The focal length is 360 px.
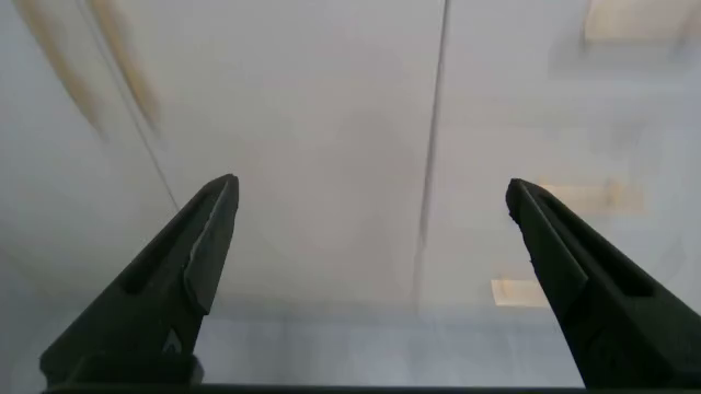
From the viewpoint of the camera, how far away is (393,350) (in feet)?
2.46

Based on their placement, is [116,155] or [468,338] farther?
[468,338]

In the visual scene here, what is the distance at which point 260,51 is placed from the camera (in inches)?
16.23

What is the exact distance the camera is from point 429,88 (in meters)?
0.44

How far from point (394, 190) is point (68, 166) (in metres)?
0.48

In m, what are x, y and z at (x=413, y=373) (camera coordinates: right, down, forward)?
(0.126, 0.354, 0.711)

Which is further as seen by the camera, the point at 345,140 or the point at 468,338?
the point at 468,338

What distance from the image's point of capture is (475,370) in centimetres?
71.5

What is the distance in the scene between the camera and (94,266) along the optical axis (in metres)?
0.69

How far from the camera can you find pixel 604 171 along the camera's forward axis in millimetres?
522

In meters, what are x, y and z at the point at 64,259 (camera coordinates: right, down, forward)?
(-0.547, 0.124, 0.684)

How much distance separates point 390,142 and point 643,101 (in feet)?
1.05

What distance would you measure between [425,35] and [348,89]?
0.350ft

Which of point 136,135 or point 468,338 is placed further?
point 468,338

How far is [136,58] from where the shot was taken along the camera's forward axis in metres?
0.42

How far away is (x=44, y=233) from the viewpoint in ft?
2.07

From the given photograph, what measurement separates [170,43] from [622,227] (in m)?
0.73

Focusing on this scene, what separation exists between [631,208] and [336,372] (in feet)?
1.98

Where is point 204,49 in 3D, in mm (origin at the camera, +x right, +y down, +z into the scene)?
(-167, -167, 410)

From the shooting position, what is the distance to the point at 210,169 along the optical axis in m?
0.53

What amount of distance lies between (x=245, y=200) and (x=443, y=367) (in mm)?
509
